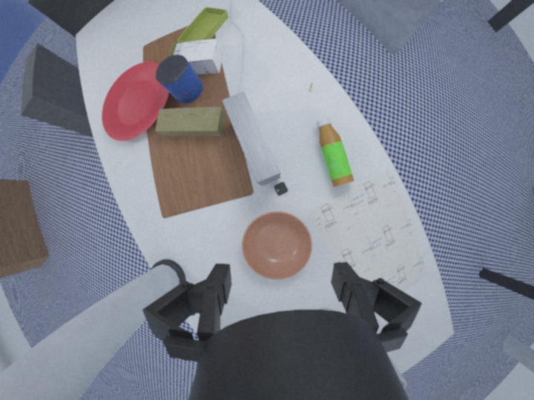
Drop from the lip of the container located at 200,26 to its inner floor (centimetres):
2.5 centimeters
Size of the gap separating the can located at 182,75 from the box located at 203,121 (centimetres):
2.7 centimeters
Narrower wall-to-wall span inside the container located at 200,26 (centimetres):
7.1 centimeters
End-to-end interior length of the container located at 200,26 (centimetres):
14.0 centimeters
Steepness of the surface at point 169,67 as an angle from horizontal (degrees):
0 deg
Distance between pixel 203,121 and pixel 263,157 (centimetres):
17.0 centimeters
